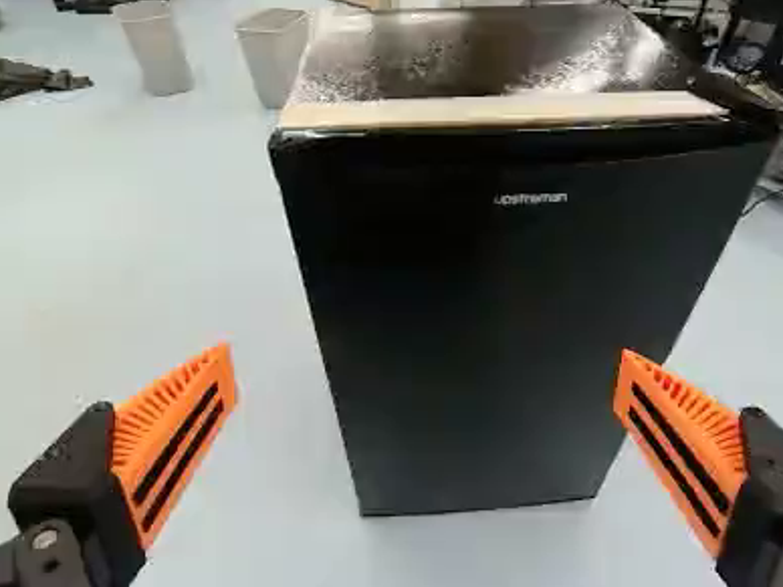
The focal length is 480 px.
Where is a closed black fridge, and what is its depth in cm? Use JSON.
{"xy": [511, 295], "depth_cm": 55.1}
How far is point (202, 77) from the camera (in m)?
2.62
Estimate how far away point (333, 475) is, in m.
0.98
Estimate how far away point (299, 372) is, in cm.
117.0
